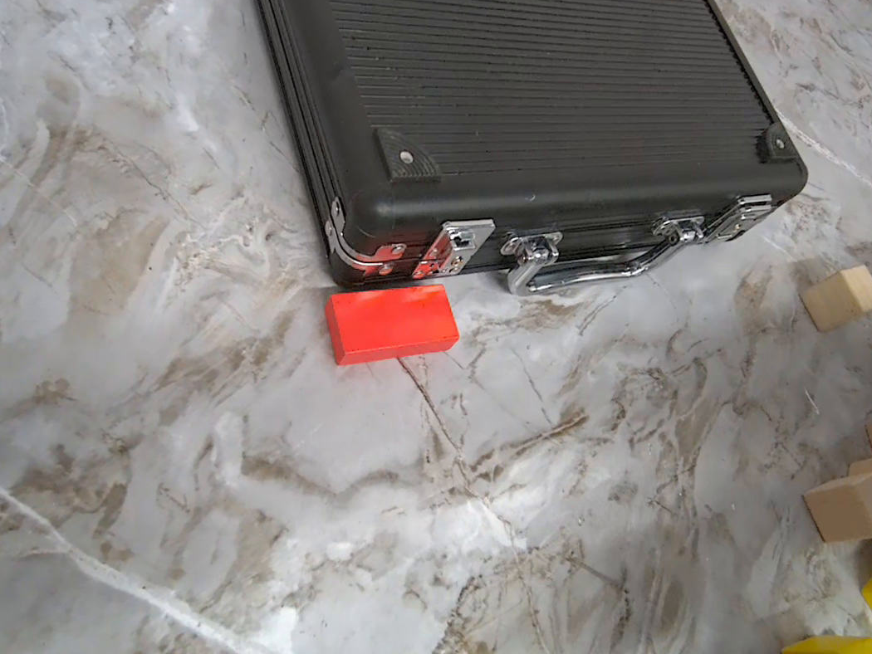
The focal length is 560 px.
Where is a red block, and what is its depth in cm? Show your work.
Position in the image: (390, 321)
Opposite edges: (387, 289), (397, 357)
Size in pixels = √((397 − 387)² + (357 − 289)²) = 69 px
Actual size ≈ 3.2 cm
Depth = focal length × actual size ÷ size in pixels = 560 × 3.2 ÷ 69 = 26.0 cm
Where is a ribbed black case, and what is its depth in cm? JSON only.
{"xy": [517, 80], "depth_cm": 28.1}
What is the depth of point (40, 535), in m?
0.207
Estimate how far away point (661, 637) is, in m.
0.272
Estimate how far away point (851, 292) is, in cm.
36.8
